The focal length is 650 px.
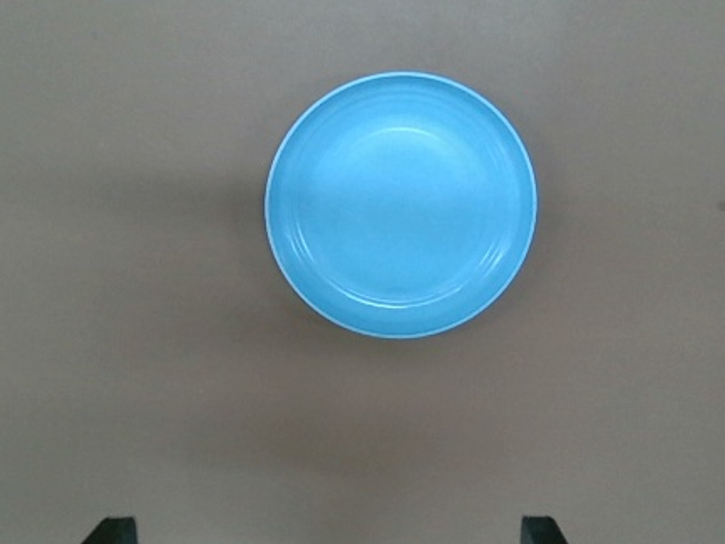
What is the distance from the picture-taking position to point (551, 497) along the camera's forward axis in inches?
22.73

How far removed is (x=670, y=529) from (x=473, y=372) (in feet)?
0.84

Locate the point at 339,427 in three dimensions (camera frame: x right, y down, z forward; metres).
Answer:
(-0.020, 0.133, 0.552)

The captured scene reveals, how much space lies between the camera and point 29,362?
0.53 meters

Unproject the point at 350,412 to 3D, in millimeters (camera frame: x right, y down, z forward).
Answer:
(-10, 119, 548)

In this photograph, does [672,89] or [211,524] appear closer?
[672,89]

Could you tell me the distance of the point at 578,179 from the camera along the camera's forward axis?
19.39 inches

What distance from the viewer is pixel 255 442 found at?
0.56m

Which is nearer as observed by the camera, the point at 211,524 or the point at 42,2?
the point at 42,2

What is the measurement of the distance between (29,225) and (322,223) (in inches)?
8.78

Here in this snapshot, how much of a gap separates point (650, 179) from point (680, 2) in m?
0.13

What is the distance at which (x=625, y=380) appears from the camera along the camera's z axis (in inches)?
21.43

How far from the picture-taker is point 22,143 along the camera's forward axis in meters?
0.48

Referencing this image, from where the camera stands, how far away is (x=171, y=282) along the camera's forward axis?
1.676 feet

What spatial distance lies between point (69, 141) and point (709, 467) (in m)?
0.60

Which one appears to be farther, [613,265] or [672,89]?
[613,265]

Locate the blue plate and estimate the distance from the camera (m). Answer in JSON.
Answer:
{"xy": [401, 205], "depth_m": 0.491}

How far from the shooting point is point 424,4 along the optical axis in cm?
45.5
